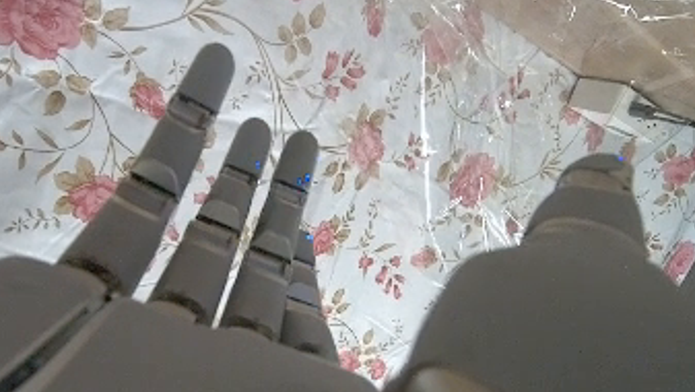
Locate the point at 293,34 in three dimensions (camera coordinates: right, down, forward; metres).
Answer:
(-0.064, -0.170, 0.529)

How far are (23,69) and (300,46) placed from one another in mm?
287

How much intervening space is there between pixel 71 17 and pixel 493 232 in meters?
0.652

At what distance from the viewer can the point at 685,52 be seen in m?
0.544

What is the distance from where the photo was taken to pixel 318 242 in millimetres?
621

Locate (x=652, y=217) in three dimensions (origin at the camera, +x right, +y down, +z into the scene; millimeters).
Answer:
(568, 42, 951)

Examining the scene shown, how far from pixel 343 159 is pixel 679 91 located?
0.457 metres

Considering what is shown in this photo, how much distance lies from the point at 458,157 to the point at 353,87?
20.7cm

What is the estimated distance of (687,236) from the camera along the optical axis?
99.5 cm

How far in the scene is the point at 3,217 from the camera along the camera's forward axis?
42.4 centimetres

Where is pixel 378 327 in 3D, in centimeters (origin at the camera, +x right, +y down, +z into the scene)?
(4.4, 19.0, 71.8)

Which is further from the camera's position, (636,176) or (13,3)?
(636,176)

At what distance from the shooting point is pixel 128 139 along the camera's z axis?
1.569 ft

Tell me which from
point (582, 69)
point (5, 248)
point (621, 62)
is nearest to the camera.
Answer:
point (5, 248)

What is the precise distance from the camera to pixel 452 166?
27.50 inches

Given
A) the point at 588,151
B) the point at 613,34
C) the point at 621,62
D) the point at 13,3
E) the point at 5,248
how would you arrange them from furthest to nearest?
the point at 588,151 > the point at 621,62 > the point at 613,34 > the point at 5,248 > the point at 13,3

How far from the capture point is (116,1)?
431mm

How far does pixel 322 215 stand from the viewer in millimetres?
612

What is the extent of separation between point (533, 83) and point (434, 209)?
22.6 cm

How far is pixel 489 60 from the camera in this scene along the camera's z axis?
26.62 inches

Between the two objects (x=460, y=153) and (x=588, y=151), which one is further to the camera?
(x=588, y=151)

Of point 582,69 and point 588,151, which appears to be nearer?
point 582,69

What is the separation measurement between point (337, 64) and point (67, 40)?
0.293 m
